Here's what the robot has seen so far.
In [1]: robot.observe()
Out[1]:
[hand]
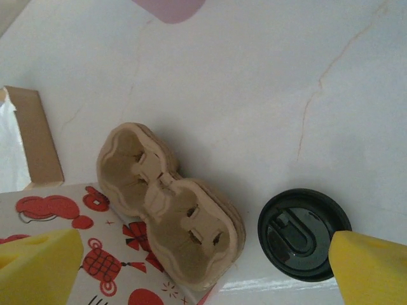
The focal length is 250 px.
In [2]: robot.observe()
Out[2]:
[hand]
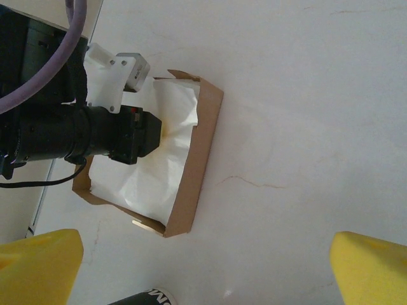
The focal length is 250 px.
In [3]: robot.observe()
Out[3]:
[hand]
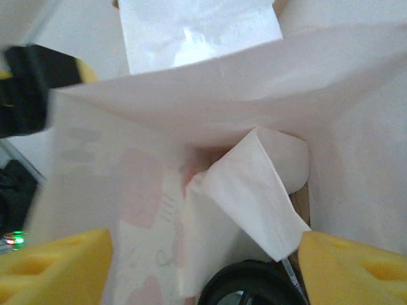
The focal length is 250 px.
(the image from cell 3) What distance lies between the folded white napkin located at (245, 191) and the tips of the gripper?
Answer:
approx 69 millimeters
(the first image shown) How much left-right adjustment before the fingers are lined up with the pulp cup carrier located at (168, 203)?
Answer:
41 millimeters to the left, more or less.
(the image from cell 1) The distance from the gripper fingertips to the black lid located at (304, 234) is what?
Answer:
About 175 millimeters from the black lid located at (304, 234).
